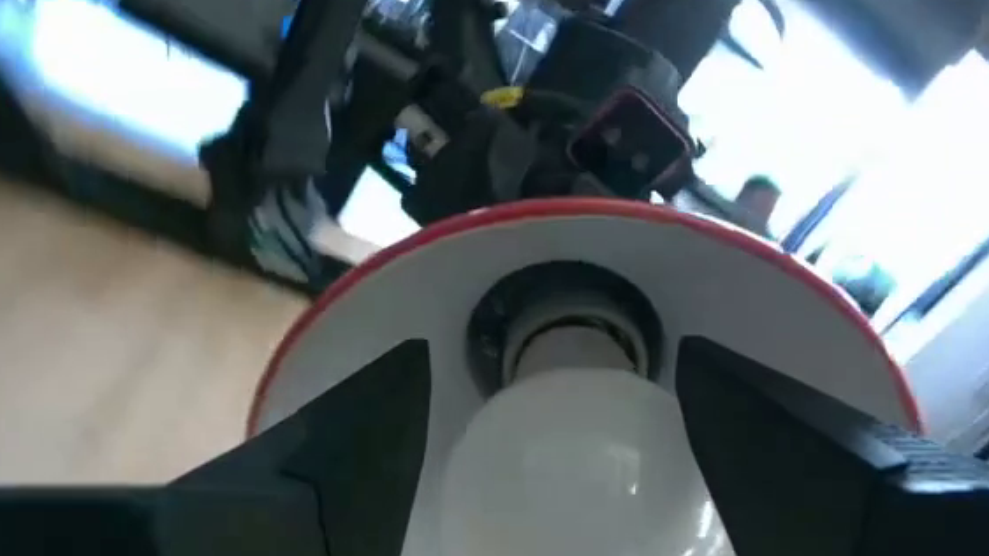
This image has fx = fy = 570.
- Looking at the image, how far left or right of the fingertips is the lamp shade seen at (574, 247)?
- Right: 0.005 meters.
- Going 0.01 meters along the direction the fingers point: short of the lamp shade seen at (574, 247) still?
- Yes.
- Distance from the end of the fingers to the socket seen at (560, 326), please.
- 0.022 meters.
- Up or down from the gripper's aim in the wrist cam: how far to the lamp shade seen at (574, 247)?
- Up: 0.015 meters.
